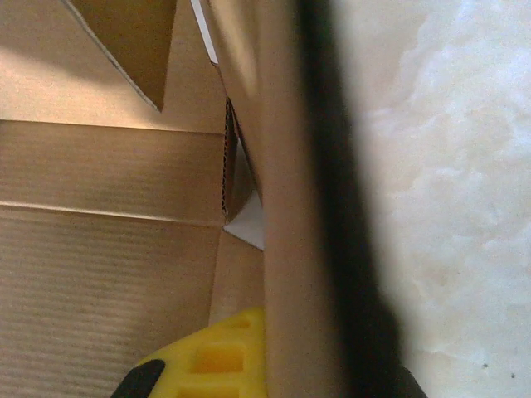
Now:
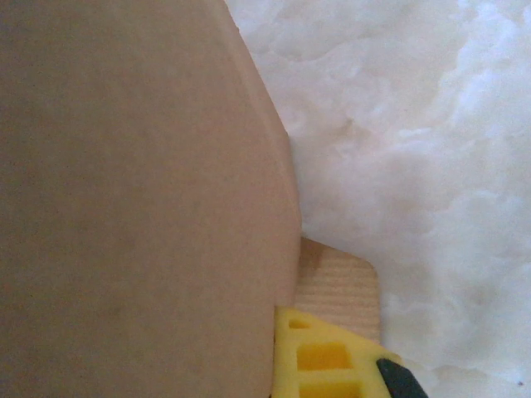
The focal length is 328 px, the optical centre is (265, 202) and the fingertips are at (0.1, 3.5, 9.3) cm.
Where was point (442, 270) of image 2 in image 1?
[405, 251]
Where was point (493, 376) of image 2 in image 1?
[459, 358]
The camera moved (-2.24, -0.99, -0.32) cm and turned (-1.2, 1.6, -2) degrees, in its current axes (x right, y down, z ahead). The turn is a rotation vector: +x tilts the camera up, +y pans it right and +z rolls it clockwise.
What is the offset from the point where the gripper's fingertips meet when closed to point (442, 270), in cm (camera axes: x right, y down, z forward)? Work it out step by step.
In image 1: (405, 251)
Lens distortion: small
Corrected for the turn = (405, 251) rotated by (1.2, -1.6, 2) degrees = (392, 248)
Parallax in x = 392 − 442 = -50 px
Pixels from centre = 392 − 265 = 127 px
Depth = (focal length × move right − pixels from centre × move ahead) ÷ parallax = (328 × (-2.24) − 127 × (-0.32)) ÷ (-50) = (-734.72 − (-40.64)) ÷ (-50) = -694.08 ÷ (-50) = 13.9 cm
Right of the camera = (x − centre x) × depth ÷ focal length = (442 − 265) × 13.9 ÷ 328 = 7.5 cm
Down from the camera = (y − centre y) × depth ÷ focal length = (270 − 202) × 13.9 ÷ 328 = 2.9 cm
From the fingertips = (right, down, depth) − fingertips = (7.5, 2.9, 13.9) − (0.1, 3.5, 9.3) = (7.4, -0.6, 4.6) cm
Between the fingers? no
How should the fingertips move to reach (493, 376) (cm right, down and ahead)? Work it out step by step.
In image 1: (459, 358)
Lens distortion: small
Corrected for the turn = (459, 358) rotated by (1.2, -1.6, 2) degrees = (440, 354)
Parallax in x = 440 − 493 = -53 px
Pixels from centre = 440 − 265 = 175 px
Depth = (focal length × move right − pixels from centre × move ahead) ÷ parallax = (328 × (-2.24) − 175 × (-0.32)) ÷ (-53) = (-734.72 − (-56)) ÷ (-53) = -678.72 ÷ (-53) = 12.8 cm
Right of the camera ≈ 9.0 cm
Down from the camera ≈ 6.9 cm
From the fingertips = (right, down, depth) − fingertips = (9.0, 6.9, 12.8) − (0.1, 3.5, 9.3) = (8.9, 3.4, 3.5) cm
Between the fingers? no
